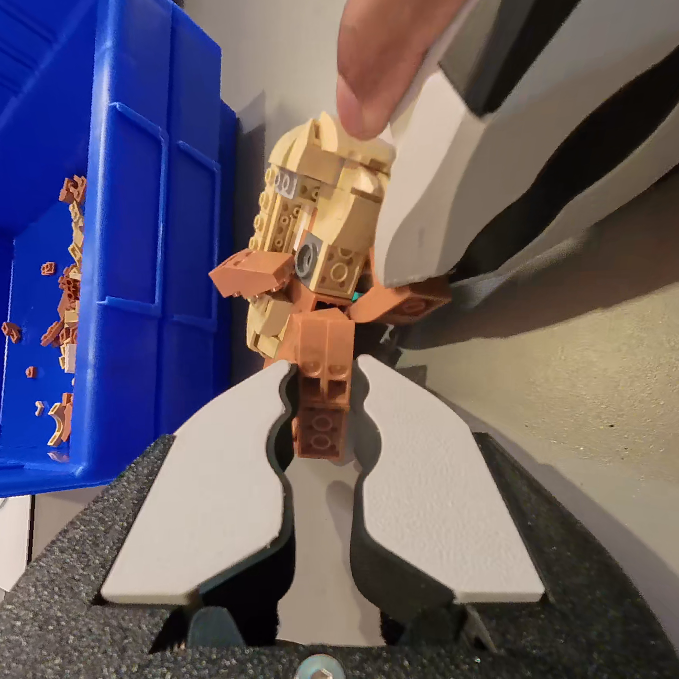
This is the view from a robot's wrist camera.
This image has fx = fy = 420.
distance camera the point at (339,105)
(Unit: inches) Tell me briefly.
I'd say 4.2 inches.

Work out how far the point at (556,138) is from the camera's viewpoint. (Unit: inches) Tell me briefly.
3.3 inches.

How far away does the point at (193,352) sit from the point where this was shot (inches)? Tell me briefly.
About 7.0 inches from the camera.

dist the point at (339,105) to the point at (275,166) (inches)? Tell me briefly.
About 1.8 inches, straight-line.

